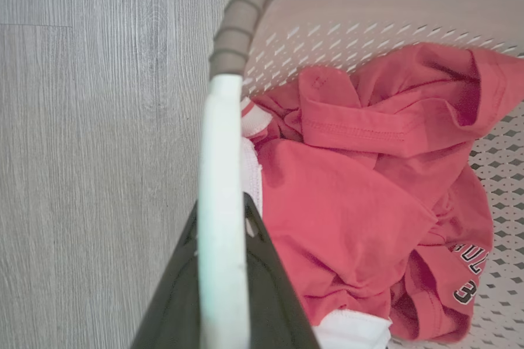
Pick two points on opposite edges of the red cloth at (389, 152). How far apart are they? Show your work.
Actual span ~ 17.7 cm
Endpoints: (365, 312), (405, 48)
Span in pixels = sqrt((405 - 365)**2 + (312 - 48)**2) = 267 px
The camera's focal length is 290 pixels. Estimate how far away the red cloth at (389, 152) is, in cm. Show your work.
Distance from the camera = focal length * actual span / span in pixels = 290 * 17.7 / 267 = 19.2 cm
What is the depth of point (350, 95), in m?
0.19
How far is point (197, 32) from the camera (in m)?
0.41
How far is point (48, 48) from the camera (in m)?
0.35
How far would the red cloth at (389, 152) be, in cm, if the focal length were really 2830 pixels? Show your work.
Distance from the camera = focal length * actual span / span in pixels = 2830 * 17.7 / 267 = 187.6 cm
